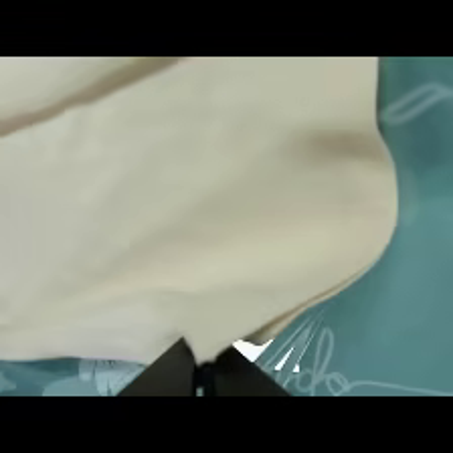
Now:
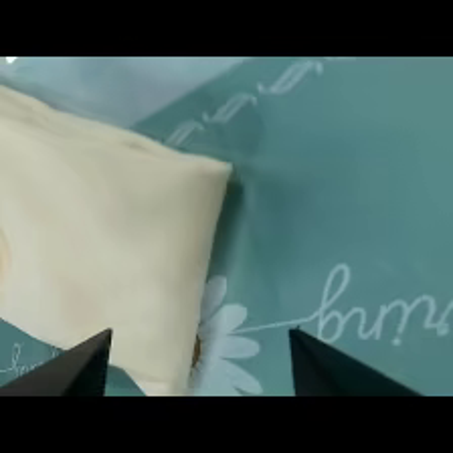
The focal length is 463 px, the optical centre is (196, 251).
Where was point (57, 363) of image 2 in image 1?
on the gripper
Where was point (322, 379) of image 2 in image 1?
on the gripper
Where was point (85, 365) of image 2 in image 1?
on the gripper
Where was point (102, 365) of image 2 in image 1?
on the gripper
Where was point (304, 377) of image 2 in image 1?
on the gripper
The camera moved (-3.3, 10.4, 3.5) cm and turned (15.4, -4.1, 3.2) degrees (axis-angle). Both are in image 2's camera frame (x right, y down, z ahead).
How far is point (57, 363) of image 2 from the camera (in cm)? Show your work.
Match in image 1: it moves with the camera, so can't triangulate
Estimated depth ~ 15.5 cm
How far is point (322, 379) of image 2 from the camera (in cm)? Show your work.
Match in image 1: it moves with the camera, so can't triangulate
Estimated depth ~ 15.9 cm
